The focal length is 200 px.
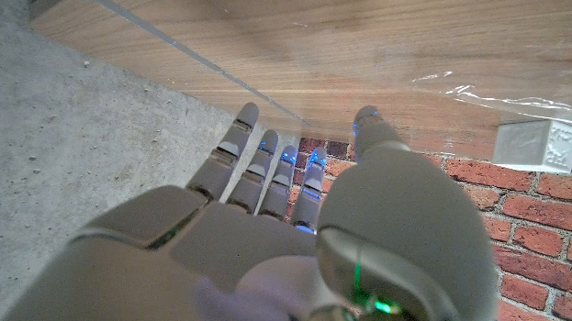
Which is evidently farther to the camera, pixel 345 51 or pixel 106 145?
pixel 106 145

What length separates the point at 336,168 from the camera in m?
0.794

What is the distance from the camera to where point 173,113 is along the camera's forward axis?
0.464m

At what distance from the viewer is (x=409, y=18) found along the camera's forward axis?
13.5 centimetres

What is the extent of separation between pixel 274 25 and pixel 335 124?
35.3 centimetres

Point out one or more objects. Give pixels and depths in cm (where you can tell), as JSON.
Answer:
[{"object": "sheet", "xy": [467, 92], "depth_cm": 21.6}, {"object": "box", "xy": [535, 144]}]

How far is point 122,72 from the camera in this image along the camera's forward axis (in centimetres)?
37.1

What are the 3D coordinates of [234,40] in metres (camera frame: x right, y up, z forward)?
(-0.050, 0.108, 0.203)

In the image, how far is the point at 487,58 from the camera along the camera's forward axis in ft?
0.519

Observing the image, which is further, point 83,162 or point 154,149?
point 154,149

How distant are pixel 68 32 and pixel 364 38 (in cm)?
34.5

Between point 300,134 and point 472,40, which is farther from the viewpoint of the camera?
point 300,134

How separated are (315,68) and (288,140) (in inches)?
26.09

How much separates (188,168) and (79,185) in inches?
7.98

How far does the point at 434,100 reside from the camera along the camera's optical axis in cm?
25.3

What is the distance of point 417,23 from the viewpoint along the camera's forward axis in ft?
0.451

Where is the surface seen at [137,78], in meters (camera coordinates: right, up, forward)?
(-0.280, 0.142, 0.391)

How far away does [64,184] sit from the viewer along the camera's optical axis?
0.329m
